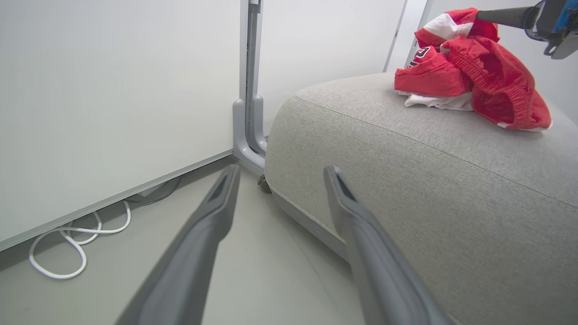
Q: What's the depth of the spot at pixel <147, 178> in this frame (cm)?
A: 53.1 cm
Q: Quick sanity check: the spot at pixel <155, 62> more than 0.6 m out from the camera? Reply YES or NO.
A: NO
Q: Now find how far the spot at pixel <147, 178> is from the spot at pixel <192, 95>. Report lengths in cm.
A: 23.0 cm
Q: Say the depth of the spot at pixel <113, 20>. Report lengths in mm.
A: 360 mm
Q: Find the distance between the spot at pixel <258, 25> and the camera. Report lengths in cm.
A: 58.7 cm
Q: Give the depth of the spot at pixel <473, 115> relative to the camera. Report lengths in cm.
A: 33.2 cm
